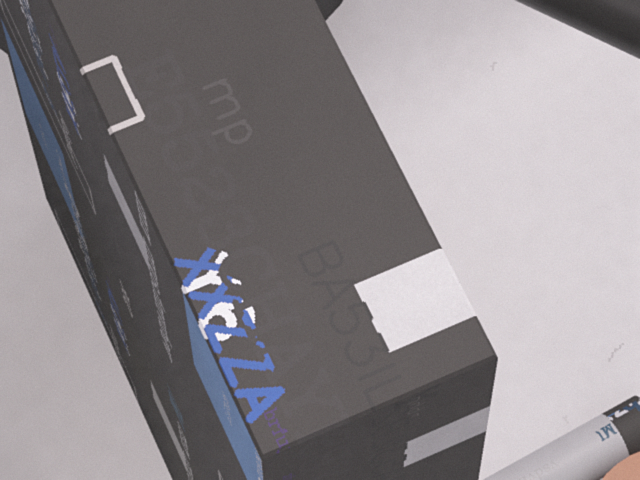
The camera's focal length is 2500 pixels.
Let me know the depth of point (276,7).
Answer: Approx. 22.4 inches.
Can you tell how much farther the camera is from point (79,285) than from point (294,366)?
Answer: Approx. 12.2 inches.
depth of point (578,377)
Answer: Approx. 32.6 inches.
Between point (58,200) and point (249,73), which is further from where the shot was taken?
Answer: Point (58,200).
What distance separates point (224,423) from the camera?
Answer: Approx. 22.5 inches.
